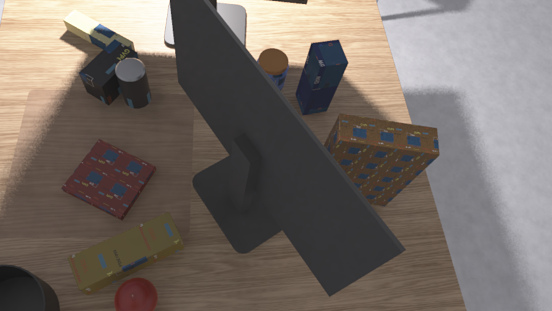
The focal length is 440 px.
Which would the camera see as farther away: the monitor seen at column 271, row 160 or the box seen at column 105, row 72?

box

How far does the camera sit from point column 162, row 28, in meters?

1.200

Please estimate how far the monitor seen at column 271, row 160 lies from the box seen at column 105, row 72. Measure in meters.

0.526

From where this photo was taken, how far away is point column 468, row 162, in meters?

1.897

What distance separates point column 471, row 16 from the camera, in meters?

2.304

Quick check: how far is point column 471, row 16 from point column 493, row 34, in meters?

0.149

